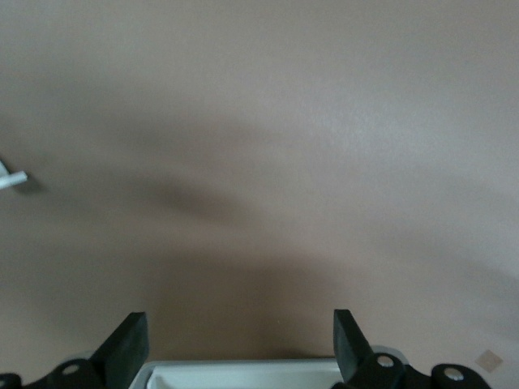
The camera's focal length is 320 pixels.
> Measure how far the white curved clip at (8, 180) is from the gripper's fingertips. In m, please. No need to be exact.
~0.28 metres
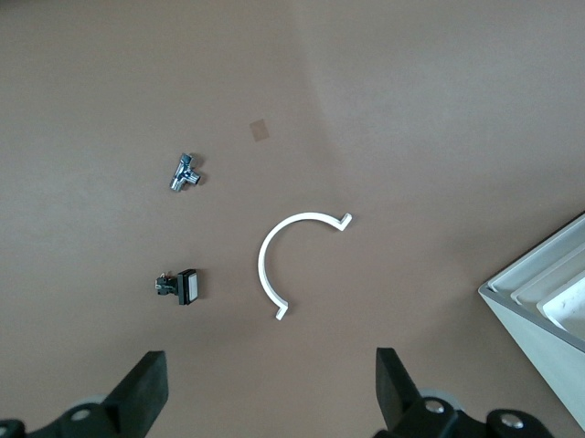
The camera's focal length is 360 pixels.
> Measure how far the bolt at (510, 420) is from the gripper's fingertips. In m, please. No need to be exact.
~0.10 metres
